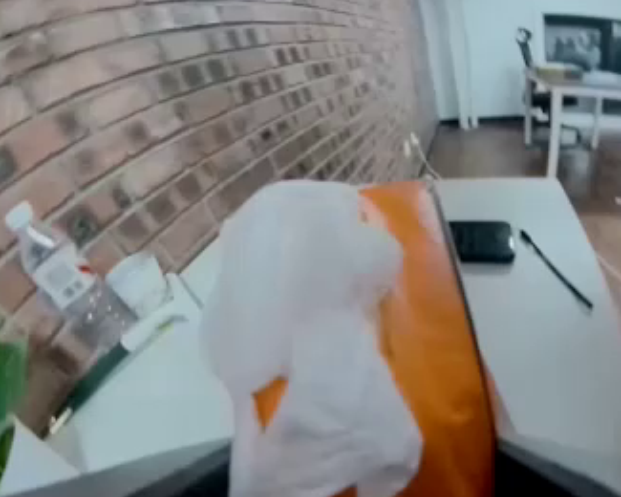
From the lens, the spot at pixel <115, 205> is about 39.9cm away.
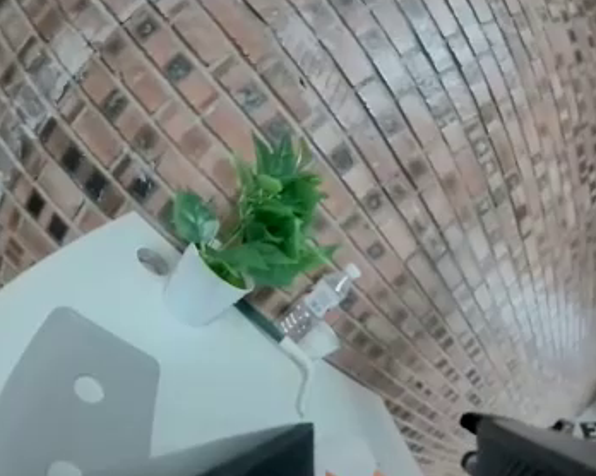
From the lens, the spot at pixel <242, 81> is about 43.9cm away.
